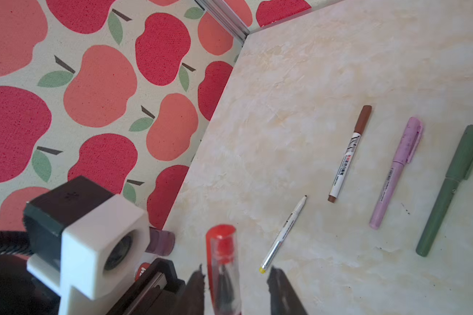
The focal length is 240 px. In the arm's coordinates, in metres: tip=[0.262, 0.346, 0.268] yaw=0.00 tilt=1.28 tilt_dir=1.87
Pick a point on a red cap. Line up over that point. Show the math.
Red cap: pixel (222, 241)
Spot straight below the gripper: (233, 282)
Gap right in the image ≈ 0.012 m (as if seen from straight overhead; perspective puts the point's pixel left of the landing spot)
Gap up in the image ≈ 0.008 m
Image right, in the arm's axes = (cos(yaw), sin(yaw)) = (cos(0.00), sin(0.00)) = (1.000, 0.000)
Image up, in the arm's axes = (-sin(yaw), cos(yaw)) = (0.000, 1.000)
Move = gap right × image right + gap up × image up = 0.012 × (1.000, 0.000) + 0.008 × (0.000, 1.000) = (0.012, 0.008) m
Goal = tip + move = (0.262, 0.346) + (0.012, 0.008) = (0.274, 0.354) m
Distance to move = √(0.012² + 0.008²) = 0.014 m
Lined up before moving (within 0.02 m)? 0.014 < 0.02, so yes
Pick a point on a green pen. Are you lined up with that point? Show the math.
Green pen: pixel (448, 192)
Spot straight below the gripper: (233, 282)
Gap right in the image ≈ 0.075 m
Gap up in the image ≈ 0.098 m
Image right, in the arm's axes = (cos(yaw), sin(yaw)) = (cos(0.00), sin(0.00)) = (1.000, 0.000)
Image up, in the arm's axes = (-sin(yaw), cos(yaw)) = (0.000, 1.000)
Move = gap right × image right + gap up × image up = 0.075 × (1.000, 0.000) + 0.098 × (0.000, 1.000) = (0.075, 0.098) m
Goal = tip + move = (0.262, 0.346) + (0.075, 0.098) = (0.337, 0.444) m
Distance to move = √(0.075² + 0.098²) = 0.123 m
Lined up (within 0.02 m)? 0.123 ≥ 0.02, so no
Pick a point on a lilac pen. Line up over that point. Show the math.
Lilac pen: pixel (394, 174)
Spot straight below the gripper: (233, 282)
Gap right in the image ≈ 0.037 m
Gap up in the image ≈ 0.136 m
Image right, in the arm's axes = (cos(yaw), sin(yaw)) = (cos(0.00), sin(0.00)) = (1.000, 0.000)
Image up, in the arm's axes = (-sin(yaw), cos(yaw)) = (0.000, 1.000)
Move = gap right × image right + gap up × image up = 0.037 × (1.000, 0.000) + 0.136 × (0.000, 1.000) = (0.037, 0.136) m
Goal = tip + move = (0.262, 0.346) + (0.037, 0.136) = (0.299, 0.482) m
Distance to move = √(0.037² + 0.136²) = 0.141 m
Lined up before moving (within 0.02 m)? 0.141 ≥ 0.02, so no
